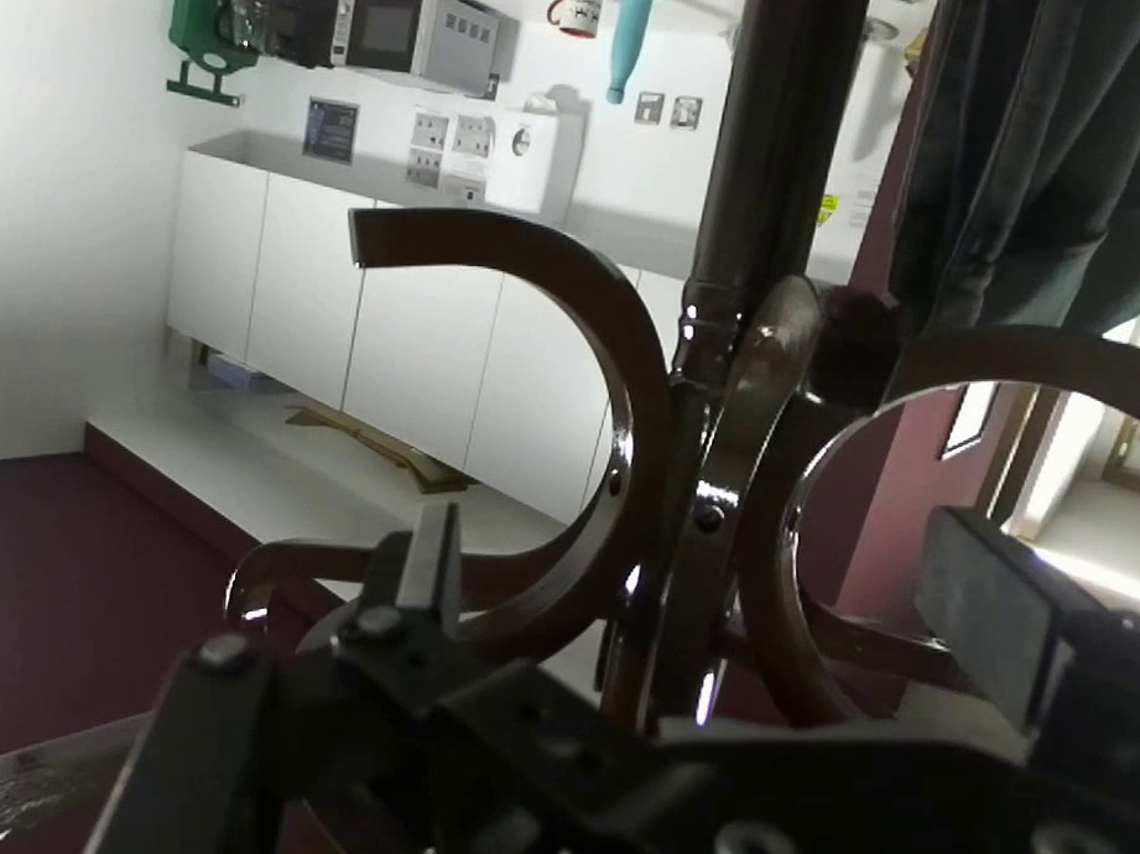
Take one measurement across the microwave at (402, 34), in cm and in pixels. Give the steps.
Actual span ≈ 51.5 cm
Edge pixels: (335, 25), (495, 47)
Span in the image = √((495 − 335)² + (47 − 25)²) = 162 px
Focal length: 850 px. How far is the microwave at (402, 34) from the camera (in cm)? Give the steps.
Distance = focal length × actual span ÷ span in the image = 850 × 51.5 ÷ 162 = 270.2 cm
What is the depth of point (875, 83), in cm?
207.1
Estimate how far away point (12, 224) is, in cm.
304.5
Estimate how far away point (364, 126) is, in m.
3.188
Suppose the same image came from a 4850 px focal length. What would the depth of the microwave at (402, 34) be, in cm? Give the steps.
Distance = focal length × actual span ÷ span in the image = 4850 × 51.5 ÷ 162 = 1541.8 cm
